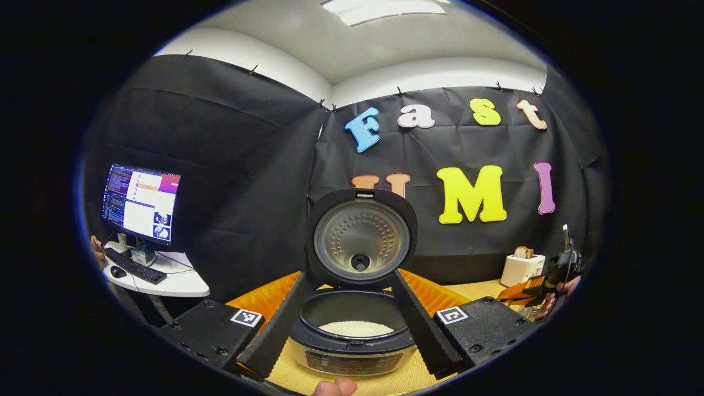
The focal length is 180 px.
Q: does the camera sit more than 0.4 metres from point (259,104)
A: yep
